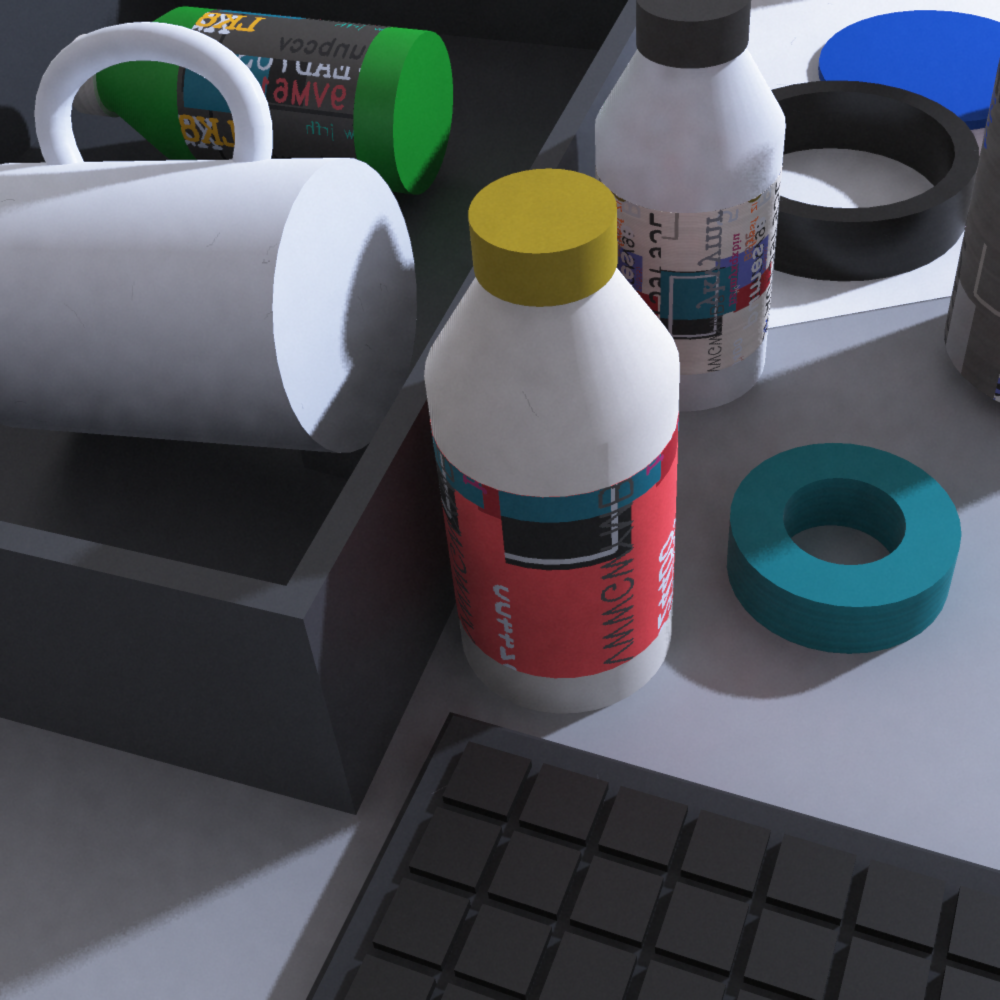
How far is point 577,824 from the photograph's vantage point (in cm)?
31.0

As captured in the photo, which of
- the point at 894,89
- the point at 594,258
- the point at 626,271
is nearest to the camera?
the point at 594,258

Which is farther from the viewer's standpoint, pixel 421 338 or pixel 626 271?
pixel 421 338

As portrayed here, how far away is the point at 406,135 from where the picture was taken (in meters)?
0.49

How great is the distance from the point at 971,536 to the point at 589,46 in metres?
0.30

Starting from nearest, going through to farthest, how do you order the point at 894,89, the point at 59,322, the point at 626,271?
the point at 59,322, the point at 626,271, the point at 894,89

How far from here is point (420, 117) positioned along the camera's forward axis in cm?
49.5

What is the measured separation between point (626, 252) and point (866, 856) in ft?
0.59

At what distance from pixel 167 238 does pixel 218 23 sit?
181 mm

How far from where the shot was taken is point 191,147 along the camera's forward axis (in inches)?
20.04

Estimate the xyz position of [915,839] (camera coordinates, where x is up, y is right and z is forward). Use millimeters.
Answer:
(-79, 97, 321)

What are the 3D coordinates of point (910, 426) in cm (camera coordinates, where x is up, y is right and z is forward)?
(2.2, 12.4, 41.7)

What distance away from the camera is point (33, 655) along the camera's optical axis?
33.3cm

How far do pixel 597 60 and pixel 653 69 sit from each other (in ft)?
0.25

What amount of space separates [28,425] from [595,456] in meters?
0.20

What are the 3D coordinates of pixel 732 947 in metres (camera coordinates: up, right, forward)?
(-0.093, 0.049, 0.288)

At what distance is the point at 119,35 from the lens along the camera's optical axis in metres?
0.37

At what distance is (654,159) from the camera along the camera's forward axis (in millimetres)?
369

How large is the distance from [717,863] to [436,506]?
11.1cm

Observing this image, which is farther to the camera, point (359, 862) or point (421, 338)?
point (421, 338)

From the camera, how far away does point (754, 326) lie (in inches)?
16.34

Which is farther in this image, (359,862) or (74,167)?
(74,167)

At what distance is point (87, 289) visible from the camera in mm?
359
